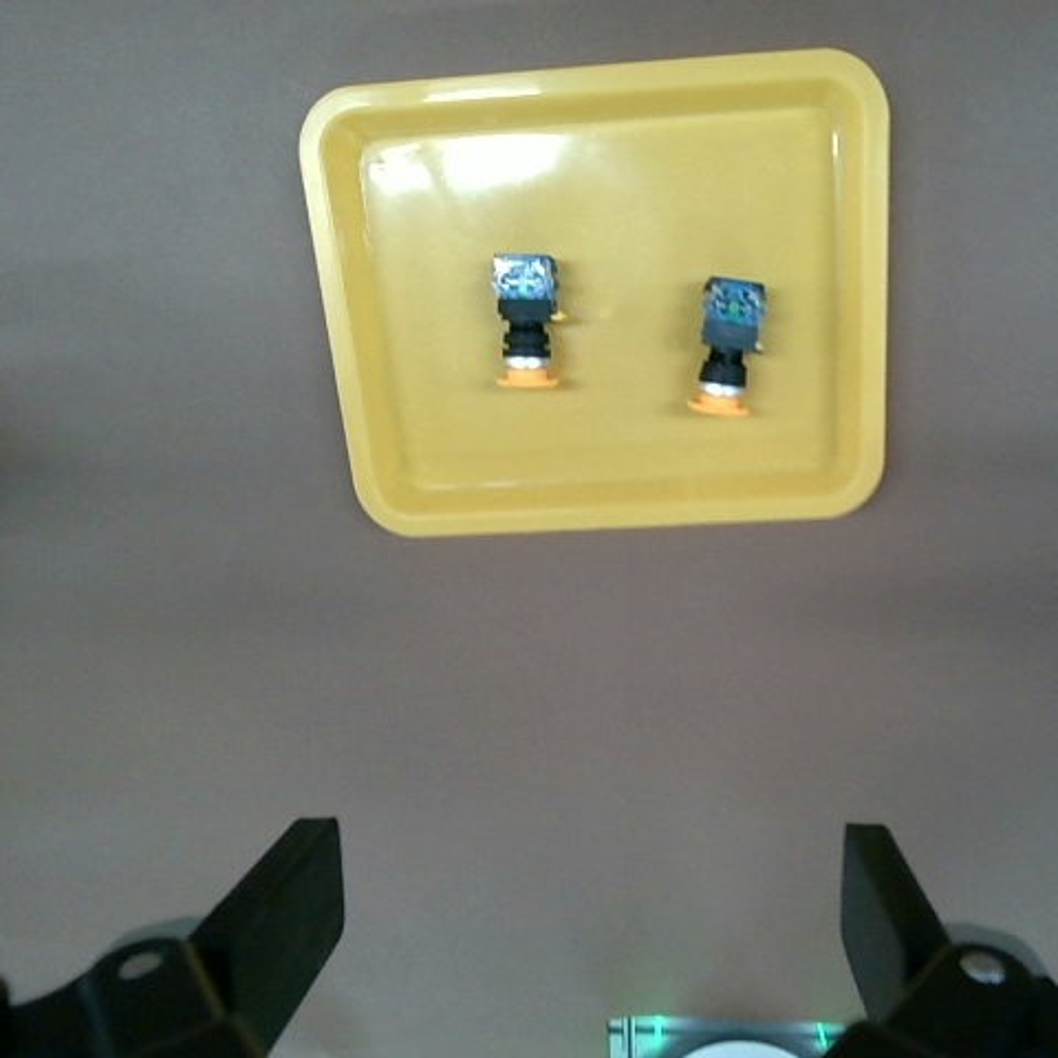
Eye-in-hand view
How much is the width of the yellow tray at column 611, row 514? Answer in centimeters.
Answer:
33.9cm
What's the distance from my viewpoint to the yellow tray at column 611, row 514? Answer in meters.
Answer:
0.550m
